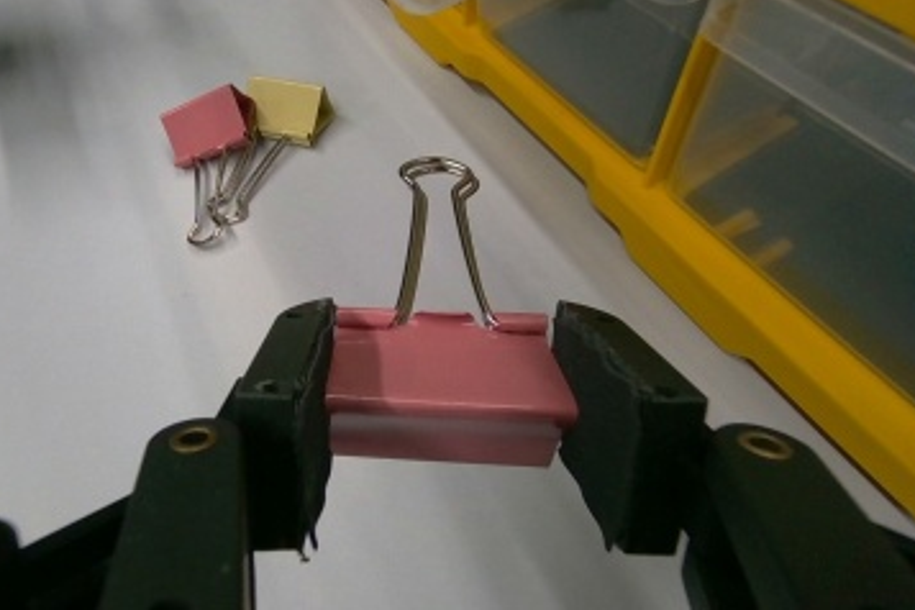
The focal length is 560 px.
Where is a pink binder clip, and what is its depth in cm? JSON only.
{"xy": [447, 390], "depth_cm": 7.9}
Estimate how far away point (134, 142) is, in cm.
29.2
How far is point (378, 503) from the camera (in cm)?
18.1
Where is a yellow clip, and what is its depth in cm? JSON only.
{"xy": [293, 103], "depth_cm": 26.1}
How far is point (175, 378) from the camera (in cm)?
21.7
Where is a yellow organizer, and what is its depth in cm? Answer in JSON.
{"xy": [818, 62], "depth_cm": 11.5}
